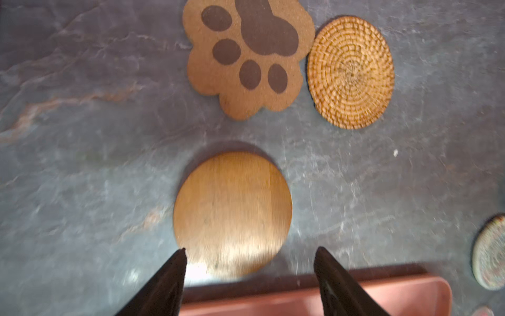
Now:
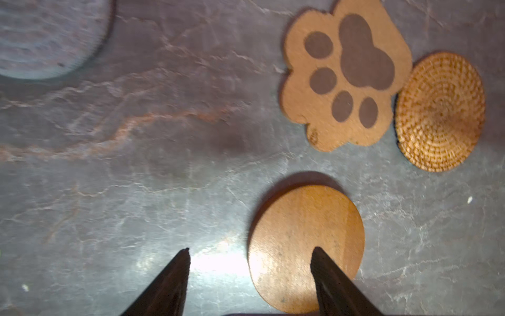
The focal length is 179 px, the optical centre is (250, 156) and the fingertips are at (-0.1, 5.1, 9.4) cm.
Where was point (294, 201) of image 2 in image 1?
[212, 170]
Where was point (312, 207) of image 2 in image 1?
[233, 173]
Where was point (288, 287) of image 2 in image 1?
[219, 253]
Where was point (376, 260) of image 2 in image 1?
[312, 220]
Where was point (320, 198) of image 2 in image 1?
[239, 163]
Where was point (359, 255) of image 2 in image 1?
[288, 214]
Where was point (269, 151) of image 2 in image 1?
[185, 125]
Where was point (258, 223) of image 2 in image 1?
[179, 194]
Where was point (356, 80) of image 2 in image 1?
[260, 48]
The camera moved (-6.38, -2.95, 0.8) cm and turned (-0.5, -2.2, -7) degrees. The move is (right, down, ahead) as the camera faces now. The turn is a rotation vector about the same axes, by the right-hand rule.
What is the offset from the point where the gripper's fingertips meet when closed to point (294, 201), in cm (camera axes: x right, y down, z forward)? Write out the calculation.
Same point in image 1: (212, 170)
Lens distortion: small
With the camera's turn undone = (212, 170) rotated by (0.5, 2.2, 7) degrees = (218, 164)
Disparity in x = 218 - 294 = -76 px
Pixels from centre = 218 - 250 = -32 px
Depth = (focal length × move right - pixels from centre × move ahead) / disparity = (179 × (-6.38) - (-32) × 0.8) / (-76) = (-1142.02 - (-25.6)) / (-76) = -1116.42 / (-76) = 14.7 cm
Right of the camera ≈ 3.5 cm
Down from the camera ≈ 3.5 cm
From the fingertips = (right, down, depth) - fingertips = (3.5, 3.5, 14.7) - (-0.1, 5.1, 9.4) = (3.6, -1.6, 5.3) cm
Between the fingers? no
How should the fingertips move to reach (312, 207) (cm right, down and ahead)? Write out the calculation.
Same point in image 1: (233, 173)
Lens distortion: small
With the camera's turn undone = (233, 173) rotated by (0.5, 2.2, 7) degrees = (238, 170)
Disparity in x = 238 - 312 = -74 px
Pixels from centre = 238 - 250 = -12 px
Depth = (focal length × move right - pixels from centre × move ahead) / disparity = (179 × (-6.38) - (-12) × 0.8) / (-74) = (-1142.02 - (-9.6)) / (-74) = -1132.42 / (-74) = 15.3 cm
Right of the camera ≈ 5.3 cm
Down from the camera ≈ 4.1 cm
From the fingertips = (right, down, depth) - fingertips = (5.3, 4.1, 15.3) - (-0.1, 5.1, 9.4) = (5.4, -1.0, 5.9) cm
Between the fingers? no
